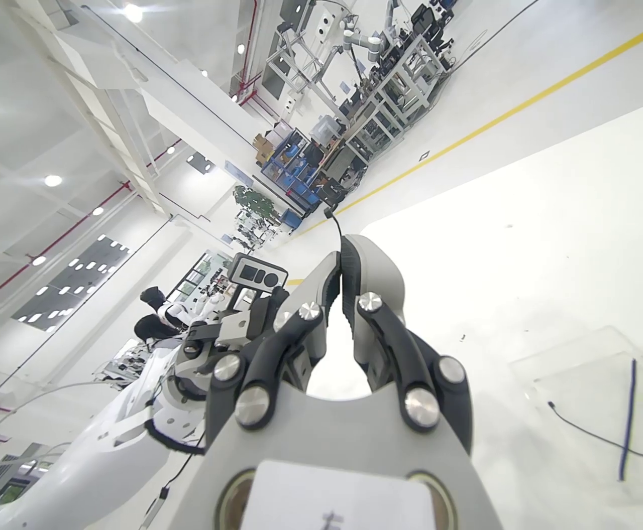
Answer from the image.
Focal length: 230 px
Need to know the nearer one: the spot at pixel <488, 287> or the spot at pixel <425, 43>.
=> The spot at pixel <488, 287>
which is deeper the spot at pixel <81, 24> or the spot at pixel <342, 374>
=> The spot at pixel <81, 24>
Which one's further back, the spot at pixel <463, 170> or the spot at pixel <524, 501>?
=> The spot at pixel <463, 170>
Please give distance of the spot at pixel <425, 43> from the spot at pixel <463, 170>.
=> 10.0 ft
